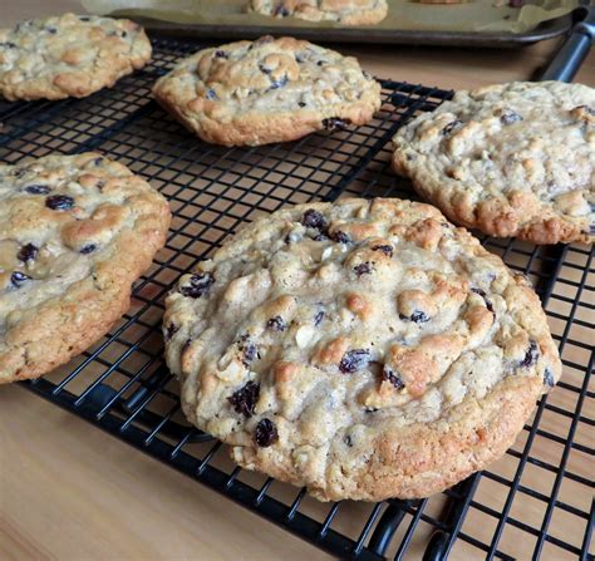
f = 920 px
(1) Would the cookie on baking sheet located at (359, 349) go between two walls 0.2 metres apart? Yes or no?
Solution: yes
